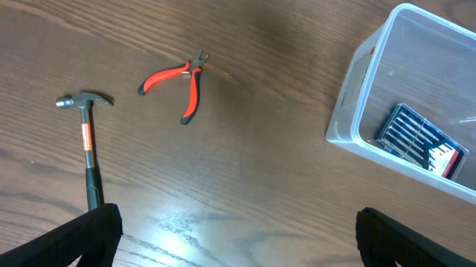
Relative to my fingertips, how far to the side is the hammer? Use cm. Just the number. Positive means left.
+21.2
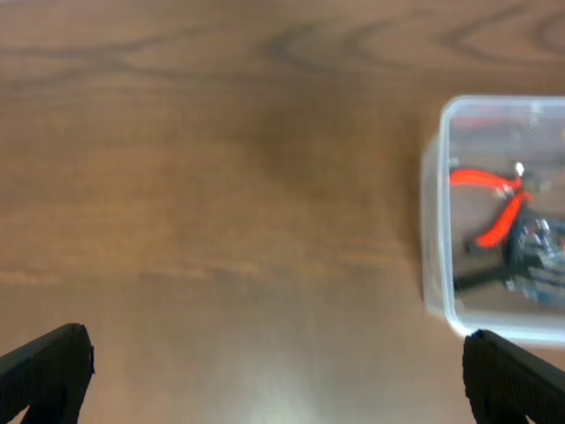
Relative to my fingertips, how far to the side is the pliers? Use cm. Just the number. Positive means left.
-23.8
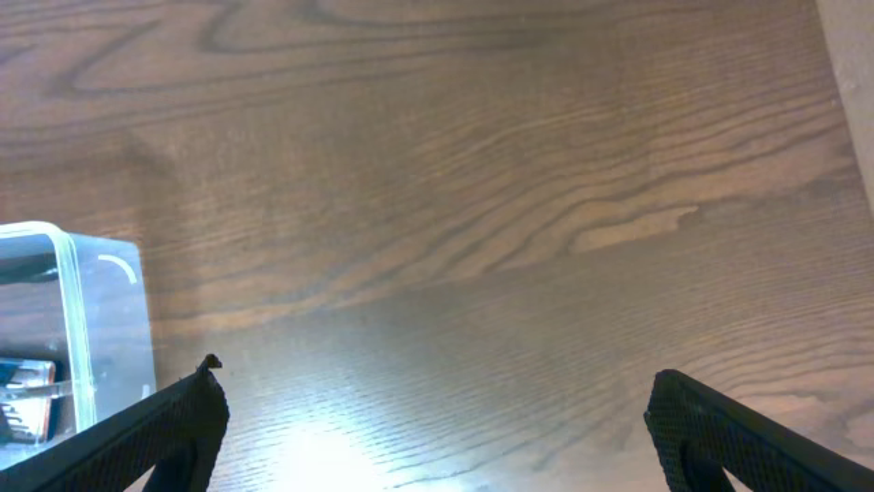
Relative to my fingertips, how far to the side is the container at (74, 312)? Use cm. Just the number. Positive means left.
+23.9
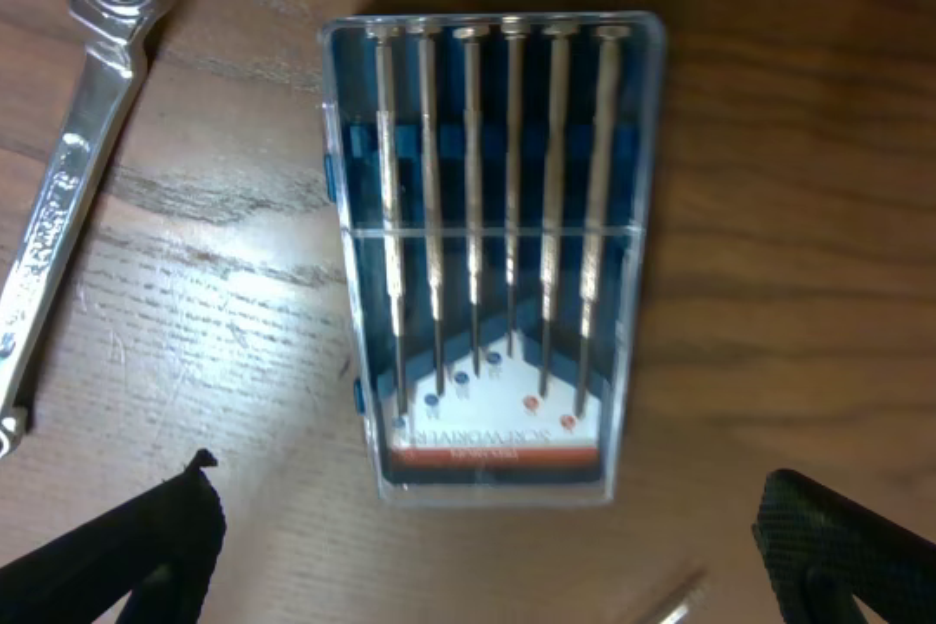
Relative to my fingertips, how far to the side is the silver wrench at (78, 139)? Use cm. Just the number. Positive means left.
+10.0
